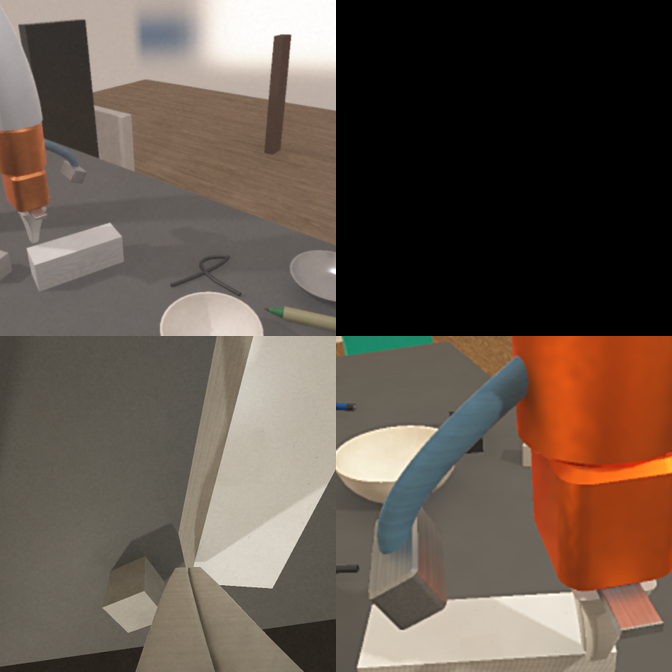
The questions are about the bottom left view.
> Q: distance between the cube at pixel (134, 594) and the block at pixel (269, 448)? Use centimeters.
~12.8 cm
> Of the point at (183, 454) and the block at pixel (269, 448), which lies nearer to the camera?
the block at pixel (269, 448)
> Which has the lower depth value, the point at (183, 536) or the point at (295, 438)?
the point at (295, 438)
> What's the depth of the cube at pixel (134, 594) in this frame? Use centimeters.
~14.8 cm
> Estimate how far from the lens the point at (194, 458) is. Use centimeters.
~14.0 cm
> What's the distance from my viewpoint to the point at (56, 555)? Use centimeters.
~17.2 cm
